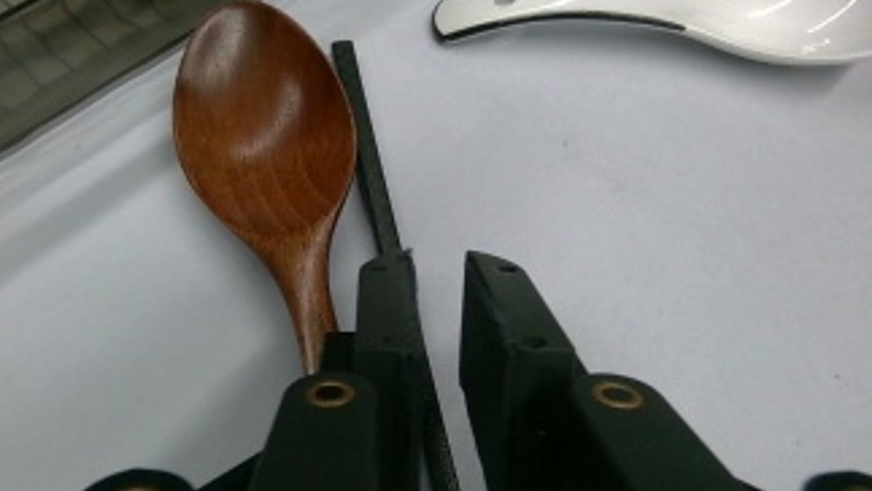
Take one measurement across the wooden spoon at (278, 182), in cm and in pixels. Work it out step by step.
Real size ≈ 3.7 cm
Edges: (221, 218), (355, 136)
Size in the image = sqrt((355 - 221)^2 + (218 - 136)^2) = 157 px
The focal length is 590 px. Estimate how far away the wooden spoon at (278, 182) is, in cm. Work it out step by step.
Distance = focal length * real size / size in the image = 590 * 3.7 / 157 = 13.9 cm
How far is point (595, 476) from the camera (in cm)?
6.2
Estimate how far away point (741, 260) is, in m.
0.140
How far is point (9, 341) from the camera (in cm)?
12.6
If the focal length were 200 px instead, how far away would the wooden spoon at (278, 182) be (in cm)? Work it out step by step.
Distance = focal length * real size / size in the image = 200 * 3.7 / 157 = 4.7 cm
